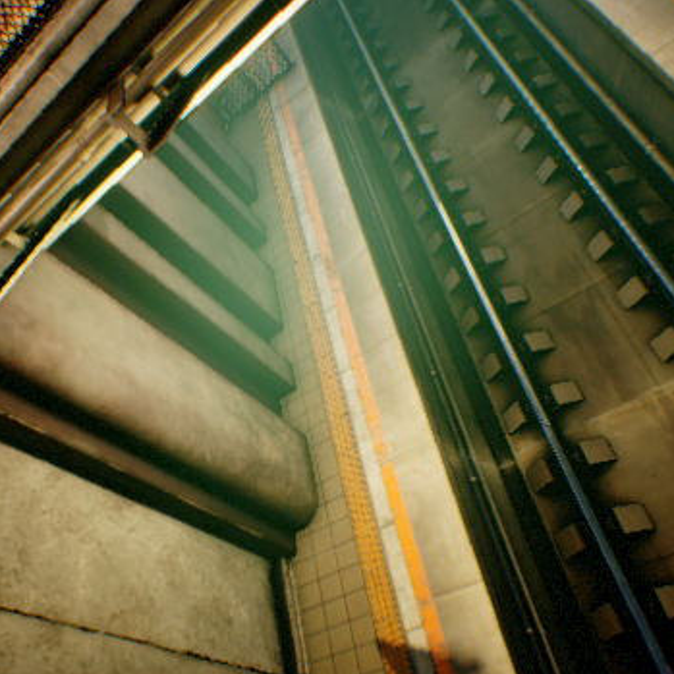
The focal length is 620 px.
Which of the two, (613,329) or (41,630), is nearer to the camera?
(41,630)

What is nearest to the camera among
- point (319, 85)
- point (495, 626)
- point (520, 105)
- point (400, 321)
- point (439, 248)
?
point (495, 626)

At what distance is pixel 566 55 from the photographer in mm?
12336

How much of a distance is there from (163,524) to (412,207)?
330 inches

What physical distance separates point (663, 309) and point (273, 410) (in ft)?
18.2

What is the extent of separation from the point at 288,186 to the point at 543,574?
906 centimetres

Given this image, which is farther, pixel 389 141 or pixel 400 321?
pixel 389 141

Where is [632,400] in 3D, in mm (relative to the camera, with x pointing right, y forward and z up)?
(3737, 8477, -900)

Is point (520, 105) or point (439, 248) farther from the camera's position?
point (520, 105)

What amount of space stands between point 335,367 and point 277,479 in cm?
250

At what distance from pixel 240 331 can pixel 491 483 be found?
4258 mm

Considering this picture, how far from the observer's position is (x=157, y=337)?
7.33 meters

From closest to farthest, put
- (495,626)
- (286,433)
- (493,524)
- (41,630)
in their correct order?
(41,630), (495,626), (493,524), (286,433)

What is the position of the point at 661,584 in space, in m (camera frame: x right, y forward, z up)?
(3.62, 7.09, -2.82)

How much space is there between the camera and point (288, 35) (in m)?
17.2

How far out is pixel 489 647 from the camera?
643cm

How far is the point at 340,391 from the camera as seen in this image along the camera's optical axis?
963cm

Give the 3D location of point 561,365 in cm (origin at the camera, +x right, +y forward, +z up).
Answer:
(311, 930, -50)

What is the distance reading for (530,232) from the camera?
35.9 ft

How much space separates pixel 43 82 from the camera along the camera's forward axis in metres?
3.81

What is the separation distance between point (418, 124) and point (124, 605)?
11.7 meters

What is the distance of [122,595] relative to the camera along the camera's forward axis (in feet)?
18.7

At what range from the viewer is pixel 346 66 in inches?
679
